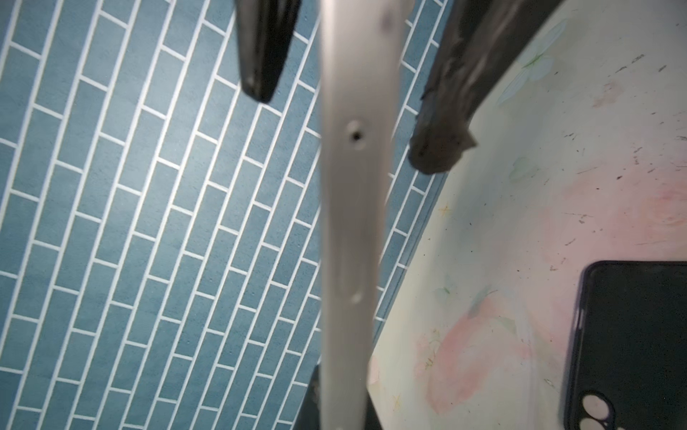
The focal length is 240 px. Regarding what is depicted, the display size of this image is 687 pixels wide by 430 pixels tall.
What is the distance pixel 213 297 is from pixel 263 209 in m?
0.181

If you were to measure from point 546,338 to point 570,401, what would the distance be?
52 millimetres

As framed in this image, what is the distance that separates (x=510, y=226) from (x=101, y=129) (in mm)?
621

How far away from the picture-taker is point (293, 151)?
44.4cm

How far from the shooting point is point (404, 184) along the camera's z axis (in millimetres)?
508

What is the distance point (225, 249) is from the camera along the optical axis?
0.446 m

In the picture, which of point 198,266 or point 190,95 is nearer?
point 190,95

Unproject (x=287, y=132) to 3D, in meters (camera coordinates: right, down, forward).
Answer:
(-0.086, -0.173, 0.437)

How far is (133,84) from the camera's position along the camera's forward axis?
37.2 centimetres

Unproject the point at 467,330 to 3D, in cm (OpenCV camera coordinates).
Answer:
(18.5, 12.4, 33.4)

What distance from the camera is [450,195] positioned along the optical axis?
462 millimetres

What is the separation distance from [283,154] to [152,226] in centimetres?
25.1

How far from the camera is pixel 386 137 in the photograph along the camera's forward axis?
0.139 feet

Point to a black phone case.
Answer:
[632, 346]

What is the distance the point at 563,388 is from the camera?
22.3 cm

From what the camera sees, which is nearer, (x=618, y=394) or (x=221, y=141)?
(x=618, y=394)

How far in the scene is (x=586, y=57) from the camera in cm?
31.6

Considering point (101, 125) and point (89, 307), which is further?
point (89, 307)
